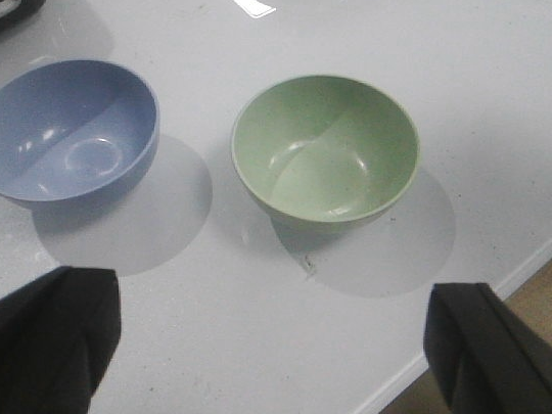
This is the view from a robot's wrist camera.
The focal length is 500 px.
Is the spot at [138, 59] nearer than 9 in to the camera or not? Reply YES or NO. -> NO
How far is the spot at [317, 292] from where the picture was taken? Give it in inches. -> 13.9
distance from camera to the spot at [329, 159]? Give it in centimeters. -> 41.1
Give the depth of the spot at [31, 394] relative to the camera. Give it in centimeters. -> 7.3
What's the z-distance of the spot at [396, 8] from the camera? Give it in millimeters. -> 511
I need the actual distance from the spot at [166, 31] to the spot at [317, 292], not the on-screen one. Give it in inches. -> 12.1
